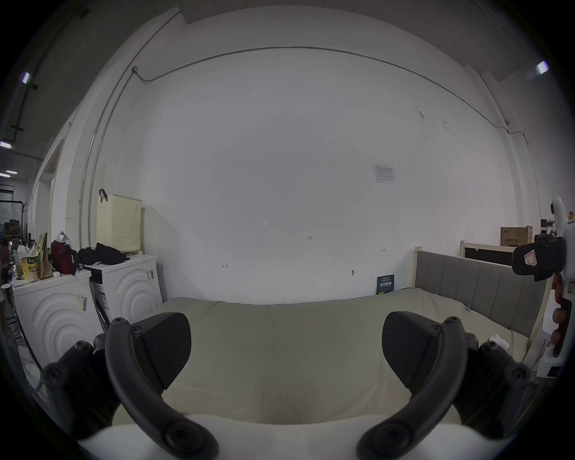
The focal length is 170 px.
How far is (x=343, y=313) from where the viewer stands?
934 mm

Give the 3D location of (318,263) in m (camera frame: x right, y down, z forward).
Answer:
(0.226, 0.243, 1.234)

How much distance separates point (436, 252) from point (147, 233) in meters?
2.765

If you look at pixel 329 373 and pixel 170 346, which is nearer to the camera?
pixel 170 346

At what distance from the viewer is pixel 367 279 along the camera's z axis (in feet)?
4.062

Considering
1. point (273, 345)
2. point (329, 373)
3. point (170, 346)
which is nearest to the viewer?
point (170, 346)

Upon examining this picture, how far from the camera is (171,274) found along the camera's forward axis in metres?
1.235

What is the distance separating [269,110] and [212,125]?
1.716 ft

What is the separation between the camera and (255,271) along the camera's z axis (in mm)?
1232

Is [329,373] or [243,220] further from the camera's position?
[243,220]

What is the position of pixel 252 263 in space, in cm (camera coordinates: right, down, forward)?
(-26.4, 24.6, 123.3)

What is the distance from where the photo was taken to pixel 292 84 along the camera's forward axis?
1.218m

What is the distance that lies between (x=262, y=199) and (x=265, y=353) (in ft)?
3.237

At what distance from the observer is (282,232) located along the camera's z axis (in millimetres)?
1233

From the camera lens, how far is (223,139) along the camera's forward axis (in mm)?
1231

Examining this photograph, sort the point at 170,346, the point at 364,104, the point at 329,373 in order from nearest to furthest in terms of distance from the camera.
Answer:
the point at 170,346
the point at 329,373
the point at 364,104

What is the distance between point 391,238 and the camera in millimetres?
1236

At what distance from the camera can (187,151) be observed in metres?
1.232

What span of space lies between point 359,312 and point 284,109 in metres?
1.652

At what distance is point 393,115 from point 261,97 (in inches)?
50.81

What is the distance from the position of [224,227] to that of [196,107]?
49.60 inches

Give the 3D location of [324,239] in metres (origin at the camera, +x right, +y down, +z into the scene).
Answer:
(0.271, 0.067, 1.234)

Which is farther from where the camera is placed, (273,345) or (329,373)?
(273,345)
